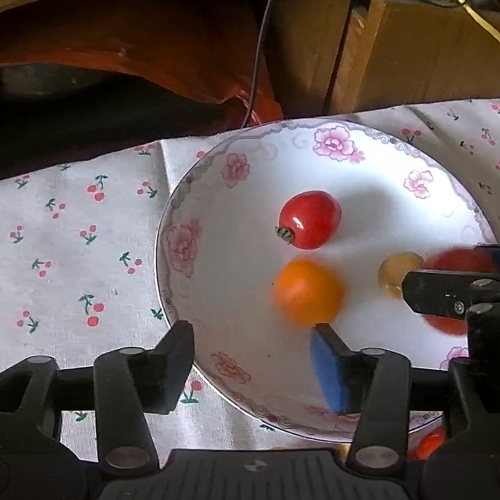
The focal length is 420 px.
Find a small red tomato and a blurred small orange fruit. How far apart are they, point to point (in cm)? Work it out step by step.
Small red tomato: pixel (309, 218), depth ≈ 20.9 cm
Blurred small orange fruit: pixel (307, 292), depth ≈ 19.3 cm
Difference across the image ≈ 3.5 cm
Depth difference = 20.9 - 19.3 = 1.6 cm
Distance = √(difference across the image² + depth difference²) = √(3.5² + 1.6²) = 3.8 cm
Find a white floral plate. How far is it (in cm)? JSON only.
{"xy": [233, 191], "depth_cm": 23.2}
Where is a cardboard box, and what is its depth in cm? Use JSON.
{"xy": [453, 52], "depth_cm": 27.8}
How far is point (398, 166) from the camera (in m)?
0.243
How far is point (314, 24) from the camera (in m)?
0.347
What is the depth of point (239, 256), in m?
0.218
